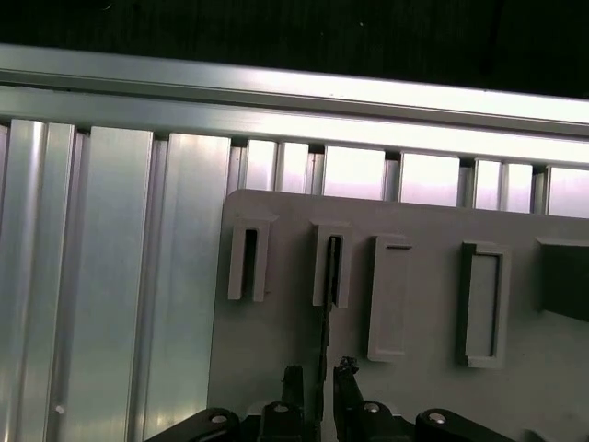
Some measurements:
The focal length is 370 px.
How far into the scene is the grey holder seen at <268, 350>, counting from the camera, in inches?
7.0in.
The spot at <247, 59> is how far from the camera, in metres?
0.998m.
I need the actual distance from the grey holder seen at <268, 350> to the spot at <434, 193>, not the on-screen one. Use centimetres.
11.5cm.
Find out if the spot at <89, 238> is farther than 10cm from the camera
Yep.
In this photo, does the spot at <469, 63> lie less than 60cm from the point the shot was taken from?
Nope.
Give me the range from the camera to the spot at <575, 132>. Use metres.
0.192m.
